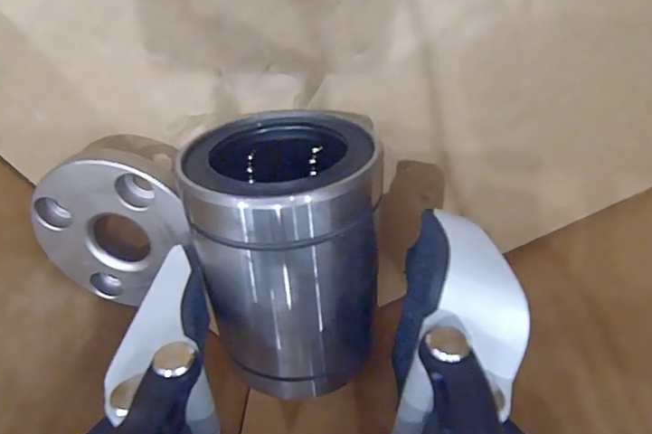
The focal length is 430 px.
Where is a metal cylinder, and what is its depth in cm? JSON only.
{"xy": [280, 259], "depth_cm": 9.5}
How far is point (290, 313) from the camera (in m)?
0.104
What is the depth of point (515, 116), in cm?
12.0
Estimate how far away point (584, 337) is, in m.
0.117
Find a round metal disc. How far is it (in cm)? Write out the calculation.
Position in the image: (99, 231)
Endpoints: (64, 273), (166, 145)
Size in pixels = sqrt((166 - 64)^2 + (273 - 145)^2) = 164 px
Real size: about 5.4 cm
Depth = focal length * real size / size in pixels = 430 * 5.4 / 164 = 14.2 cm
